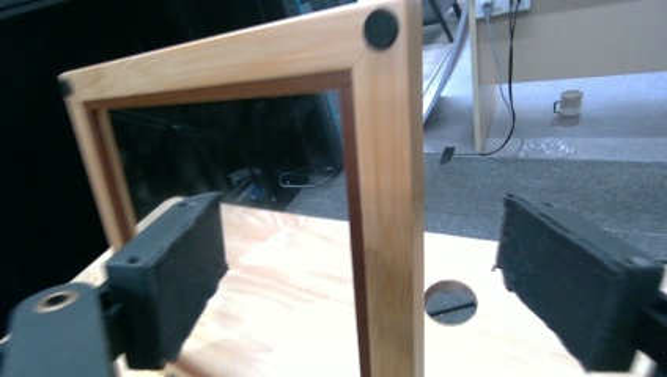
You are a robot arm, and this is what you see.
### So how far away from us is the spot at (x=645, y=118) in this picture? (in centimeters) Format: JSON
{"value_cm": 146.4}

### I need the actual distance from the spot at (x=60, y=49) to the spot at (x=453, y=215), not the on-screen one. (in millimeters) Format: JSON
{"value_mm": 1341}

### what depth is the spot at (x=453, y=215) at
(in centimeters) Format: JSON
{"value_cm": 136.7}

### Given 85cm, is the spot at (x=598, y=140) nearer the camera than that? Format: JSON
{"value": false}

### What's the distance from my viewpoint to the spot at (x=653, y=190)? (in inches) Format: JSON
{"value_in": 46.3}

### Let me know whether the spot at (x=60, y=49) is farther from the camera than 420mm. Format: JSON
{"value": true}

